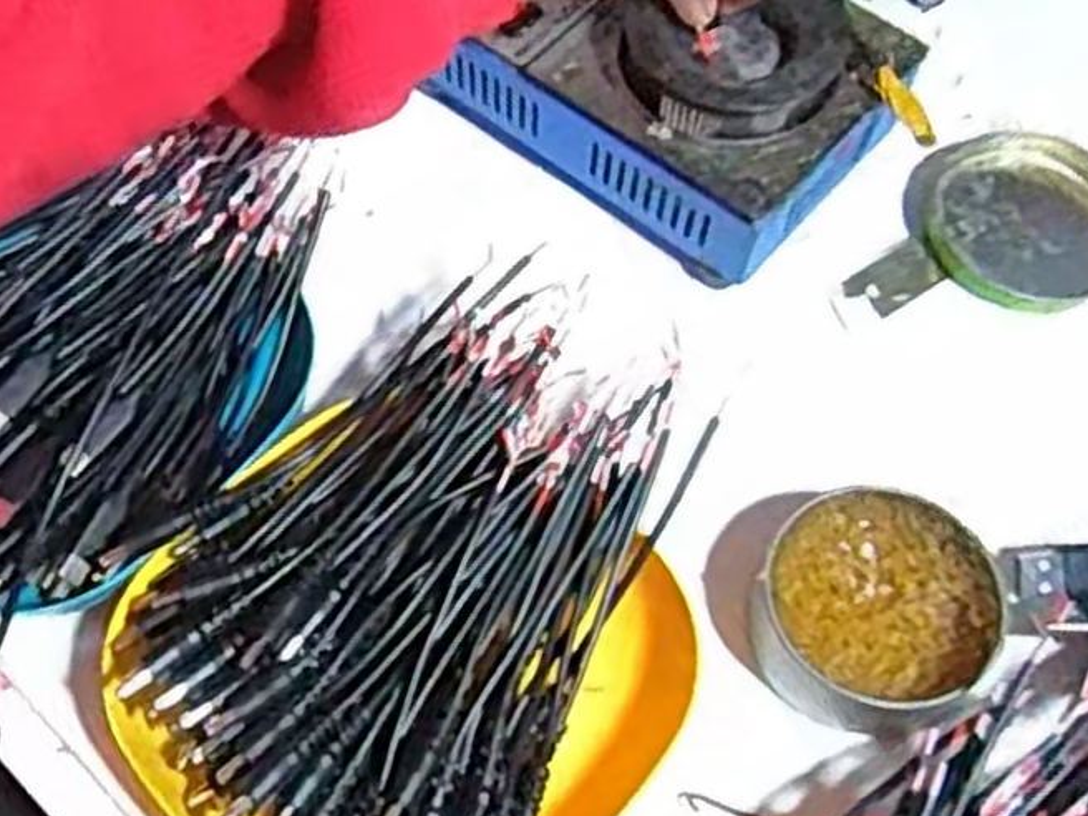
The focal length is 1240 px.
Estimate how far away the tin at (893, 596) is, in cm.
34.8
